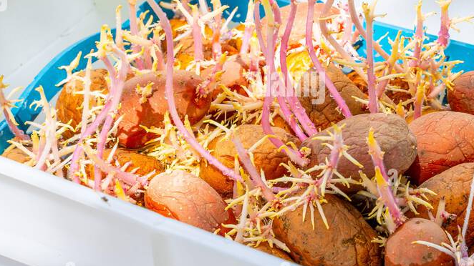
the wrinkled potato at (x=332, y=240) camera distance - 27.3 in.
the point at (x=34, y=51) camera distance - 36.2 in.
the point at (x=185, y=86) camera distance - 30.4 in.
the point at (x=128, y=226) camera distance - 25.4 in.
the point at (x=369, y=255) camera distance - 27.6 in.
